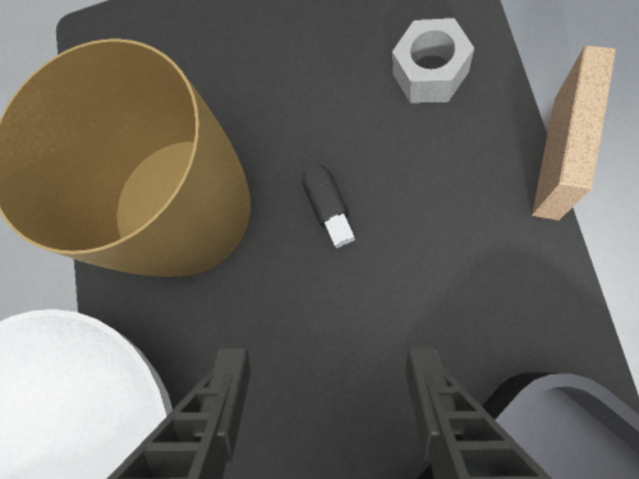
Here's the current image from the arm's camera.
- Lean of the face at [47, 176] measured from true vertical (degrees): 2 deg
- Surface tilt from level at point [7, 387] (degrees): 54 deg
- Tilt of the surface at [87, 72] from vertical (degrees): 1 deg
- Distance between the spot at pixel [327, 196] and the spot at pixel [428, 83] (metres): 0.083 m
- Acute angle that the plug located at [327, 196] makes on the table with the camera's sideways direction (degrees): 68 deg
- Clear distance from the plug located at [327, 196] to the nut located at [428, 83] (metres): 0.064 m
